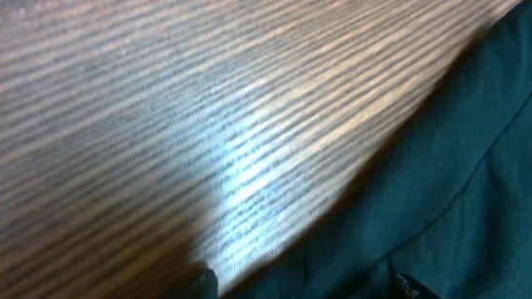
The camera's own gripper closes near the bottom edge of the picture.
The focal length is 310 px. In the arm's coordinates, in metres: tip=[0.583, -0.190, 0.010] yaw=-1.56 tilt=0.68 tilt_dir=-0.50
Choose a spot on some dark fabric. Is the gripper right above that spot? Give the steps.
Dark fabric: pixel (479, 215)
Spot straight below the gripper: (291, 278)
Offset right in the picture ≈ 0.084 m
Offset up in the picture ≈ 0.021 m
Picture right, in the arm's axes = (cos(yaw), sin(yaw)) = (cos(-1.56), sin(-1.56)) = (0.011, -1.000)
Picture up, in the arm's axes = (-sin(yaw), cos(yaw)) = (1.000, 0.011)
Move = offset right * picture right + offset up * picture up = 0.084 * (0.011, -1.000) + 0.021 * (1.000, 0.011) = (0.022, -0.084) m
Target = tip + move = (0.583, -0.190) + (0.022, -0.084) = (0.605, -0.274) m
Length of the move = sqrt(0.022^2 + (-0.084)^2) = 0.087 m
Lined up (within 0.02 m)? 0.087 >= 0.02, so no
